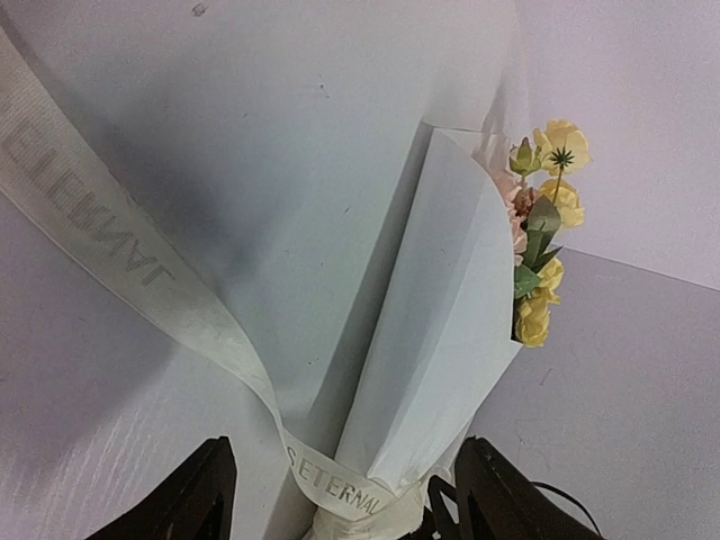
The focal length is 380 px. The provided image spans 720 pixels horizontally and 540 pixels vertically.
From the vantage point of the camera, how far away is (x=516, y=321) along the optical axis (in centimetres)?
31.8

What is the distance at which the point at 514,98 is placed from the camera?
39.8 cm

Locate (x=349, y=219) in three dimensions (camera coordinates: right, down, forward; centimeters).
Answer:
(-0.1, -2.0, 18.1)

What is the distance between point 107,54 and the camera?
74 mm

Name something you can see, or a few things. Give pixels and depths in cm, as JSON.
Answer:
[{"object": "paper", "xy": [439, 339], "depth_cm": 18.2}, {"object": "ribbon", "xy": [146, 270], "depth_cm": 10.2}]

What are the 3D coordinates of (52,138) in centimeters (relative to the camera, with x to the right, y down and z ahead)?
(-7.2, -3.0, 7.0)

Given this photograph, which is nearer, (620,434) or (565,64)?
(565,64)

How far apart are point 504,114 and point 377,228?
27.1cm

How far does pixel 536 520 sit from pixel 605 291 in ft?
2.80

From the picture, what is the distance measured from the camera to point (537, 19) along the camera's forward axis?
0.38 meters

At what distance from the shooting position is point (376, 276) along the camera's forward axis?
216 mm

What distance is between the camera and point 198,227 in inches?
4.49

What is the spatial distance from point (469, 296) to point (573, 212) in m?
0.19

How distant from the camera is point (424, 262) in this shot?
0.19 m

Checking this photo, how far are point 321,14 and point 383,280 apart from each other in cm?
14.8

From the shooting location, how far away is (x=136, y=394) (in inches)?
4.17

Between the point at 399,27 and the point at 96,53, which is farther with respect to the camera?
the point at 399,27

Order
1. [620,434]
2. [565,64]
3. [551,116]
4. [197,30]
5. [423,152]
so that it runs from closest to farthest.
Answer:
[197,30] < [423,152] < [565,64] < [551,116] < [620,434]
